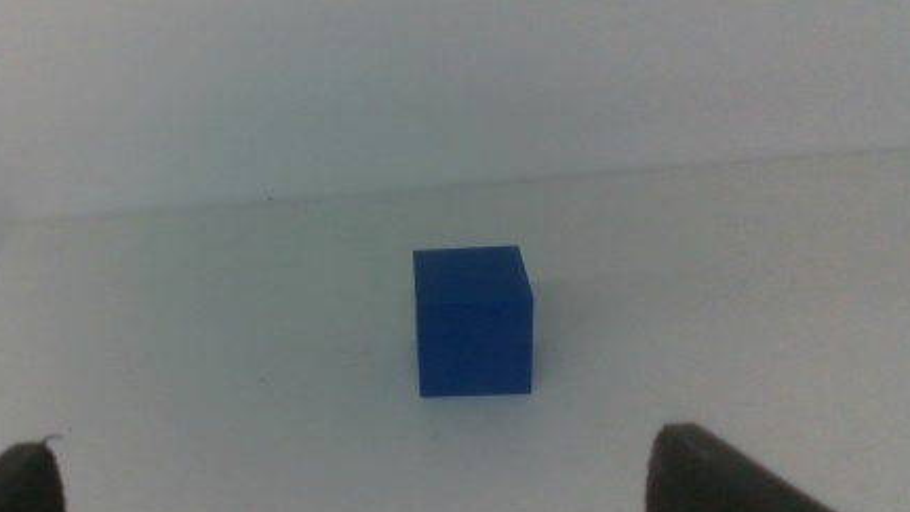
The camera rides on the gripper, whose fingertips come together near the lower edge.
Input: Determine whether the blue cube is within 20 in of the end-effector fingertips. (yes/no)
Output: Yes.
